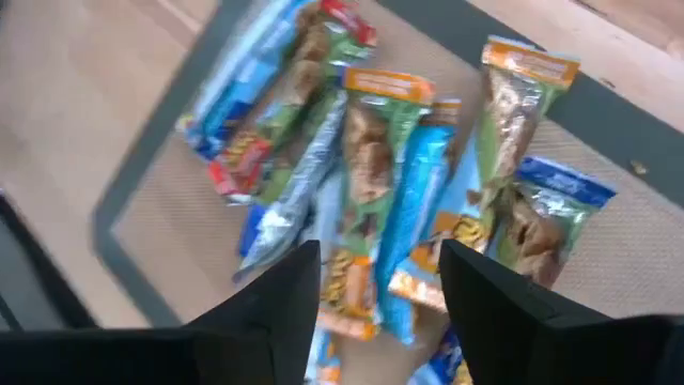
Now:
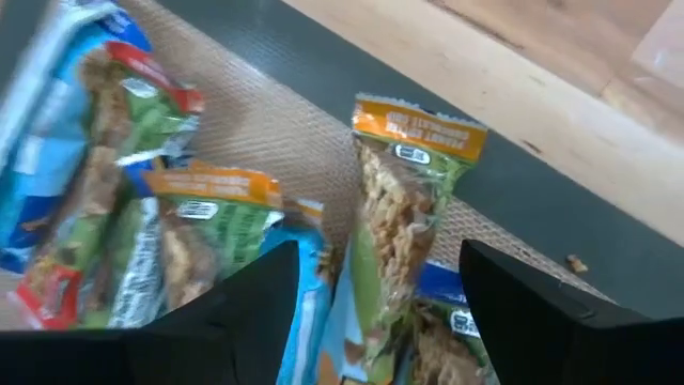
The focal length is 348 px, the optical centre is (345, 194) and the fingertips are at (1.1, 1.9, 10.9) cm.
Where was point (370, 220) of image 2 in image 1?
[494, 112]
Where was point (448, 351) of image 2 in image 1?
[536, 213]
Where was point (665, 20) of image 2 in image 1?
out of view
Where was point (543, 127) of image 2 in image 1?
[618, 70]
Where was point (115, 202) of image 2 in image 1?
[309, 99]
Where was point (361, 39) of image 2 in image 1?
[492, 10]
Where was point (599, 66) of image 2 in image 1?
[664, 29]
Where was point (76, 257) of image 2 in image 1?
[273, 134]
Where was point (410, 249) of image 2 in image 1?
[520, 134]
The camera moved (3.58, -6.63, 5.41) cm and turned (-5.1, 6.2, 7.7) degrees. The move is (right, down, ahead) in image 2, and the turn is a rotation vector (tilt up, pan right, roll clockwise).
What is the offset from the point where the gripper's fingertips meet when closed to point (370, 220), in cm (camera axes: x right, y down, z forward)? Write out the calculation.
Same point in image 1: (494, 112)
Lens distortion: small
With the camera's turn undone = (494, 112) rotated by (5.1, -6.2, -7.7) degrees = (441, 66)
Shift in y = 66 - 220 = -154 px
Pixels from centre = 66 - 194 = -128 px
Depth = (focal length · move down - pixels from centre · move ahead) / shift = (348 · (-6.63) - (-128) · 5.41) / (-154) = (-2307.24 - (-692.48)) / (-154) = -1614.76 / (-154) = 10.5 cm
Right of the camera = (x - centre x) · depth / focal length = (370 - 345) · 10.5 / 348 = 0.8 cm
Down from the camera = (y - centre y) · depth / focal length = (220 - 194) · 10.5 / 348 = 0.8 cm
From the fingertips = (right, down, depth) - fingertips = (0.8, 0.8, 10.5) - (1.1, 1.9, 10.9) = (-0.3, -1.1, -0.4) cm
Between the fingers? maybe
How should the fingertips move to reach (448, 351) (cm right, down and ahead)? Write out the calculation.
Same point in image 1: (536, 213)
Lens distortion: small
With the camera's turn undone = (536, 213) rotated by (5.1, -6.2, -7.7) degrees = (489, 160)
Shift in y = 160 - 351 = -191 px
Pixels from centre = 160 - 194 = -34 px
Depth = (focal length · move down - pixels from centre · move ahead) / shift = (348 · (-6.63) - (-34) · 5.41) / (-191) = (-2307.24 - (-183.94)) / (-191) = -2123.3 / (-191) = 11.1 cm
Right of the camera = (x - centre x) · depth / focal length = (448 - 345) · 11.1 / 348 = 3.3 cm
Down from the camera = (y - centre y) · depth / focal length = (351 - 194) · 11.1 / 348 = 5.0 cm
From the fingertips = (right, down, depth) - fingertips = (3.3, 5.0, 11.1) - (1.1, 1.9, 10.9) = (2.2, 3.1, 0.2) cm
Between the fingers? no
